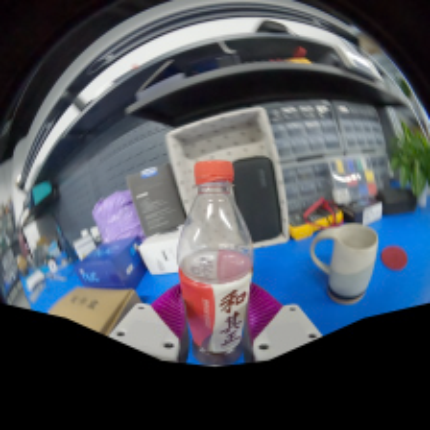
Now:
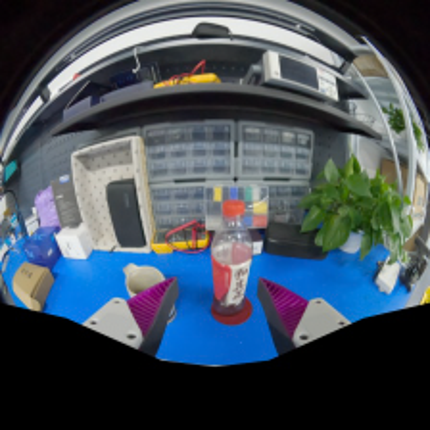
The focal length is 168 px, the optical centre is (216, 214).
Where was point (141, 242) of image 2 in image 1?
[276, 231]
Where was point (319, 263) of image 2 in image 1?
[414, 215]
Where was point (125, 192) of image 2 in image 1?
[260, 168]
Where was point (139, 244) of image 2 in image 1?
[273, 234]
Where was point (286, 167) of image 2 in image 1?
[371, 140]
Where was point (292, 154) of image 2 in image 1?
[370, 128]
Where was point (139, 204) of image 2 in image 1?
[278, 181]
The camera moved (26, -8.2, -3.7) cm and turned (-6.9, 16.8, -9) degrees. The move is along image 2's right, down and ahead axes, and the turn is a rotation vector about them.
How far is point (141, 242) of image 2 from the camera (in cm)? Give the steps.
Match in image 1: (276, 231)
Lens distortion: too large to triangulate
Estimated depth ≈ 48.5 cm
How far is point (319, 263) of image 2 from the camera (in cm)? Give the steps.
Match in image 1: (414, 215)
Lens distortion: too large to triangulate
Estimated depth ≈ 42.0 cm
